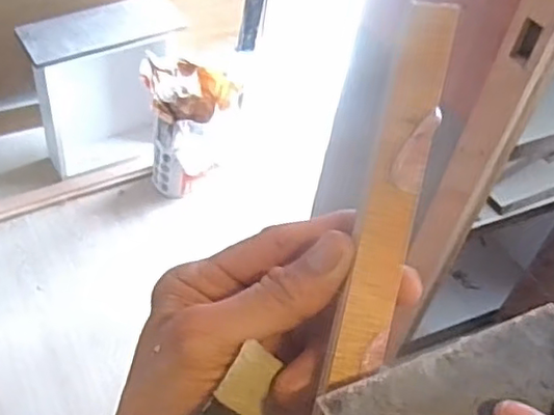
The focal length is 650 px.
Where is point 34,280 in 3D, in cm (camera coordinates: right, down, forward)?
(-71.5, 21.2, 184.1)

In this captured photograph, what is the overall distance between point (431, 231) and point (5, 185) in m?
1.488

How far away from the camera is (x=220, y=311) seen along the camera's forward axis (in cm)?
22.3

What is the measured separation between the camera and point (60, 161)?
7.204 feet

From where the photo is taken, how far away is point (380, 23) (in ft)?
5.017

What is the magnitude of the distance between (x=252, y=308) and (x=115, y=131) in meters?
2.226

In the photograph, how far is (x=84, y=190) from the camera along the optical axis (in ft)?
7.134

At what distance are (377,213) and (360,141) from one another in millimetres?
1483

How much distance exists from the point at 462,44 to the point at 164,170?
108.0 centimetres

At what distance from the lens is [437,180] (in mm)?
1451

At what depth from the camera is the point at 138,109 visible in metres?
2.370

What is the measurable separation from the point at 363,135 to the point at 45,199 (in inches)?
42.87

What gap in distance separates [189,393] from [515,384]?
0.108 meters

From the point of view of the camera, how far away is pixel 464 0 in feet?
4.350

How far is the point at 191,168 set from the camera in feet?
6.924

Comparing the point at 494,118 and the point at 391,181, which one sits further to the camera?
the point at 494,118

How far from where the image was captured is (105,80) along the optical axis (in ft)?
7.080

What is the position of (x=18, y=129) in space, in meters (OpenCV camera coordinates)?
(-0.969, -0.297, 2.391)

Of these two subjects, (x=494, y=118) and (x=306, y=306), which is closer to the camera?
(x=306, y=306)

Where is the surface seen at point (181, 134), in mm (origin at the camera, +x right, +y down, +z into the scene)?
(-302, -223, 2062)
